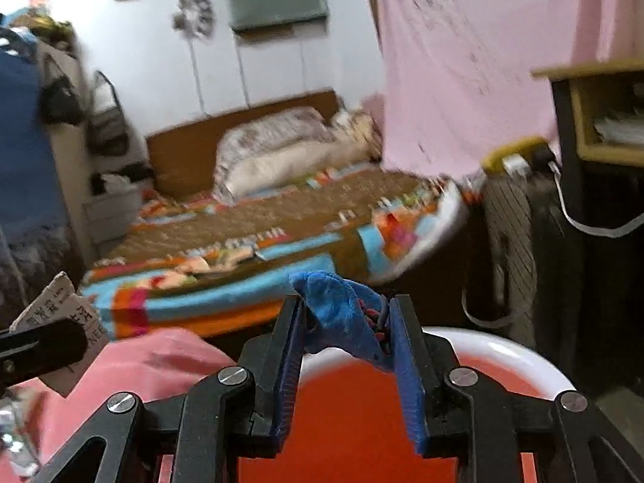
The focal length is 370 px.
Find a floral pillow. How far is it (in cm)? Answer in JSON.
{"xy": [268, 134], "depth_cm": 220.1}
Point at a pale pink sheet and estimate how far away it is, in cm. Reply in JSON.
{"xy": [163, 364], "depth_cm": 31.2}
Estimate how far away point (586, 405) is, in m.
0.06
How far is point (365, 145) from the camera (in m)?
2.23
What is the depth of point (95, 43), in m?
2.19
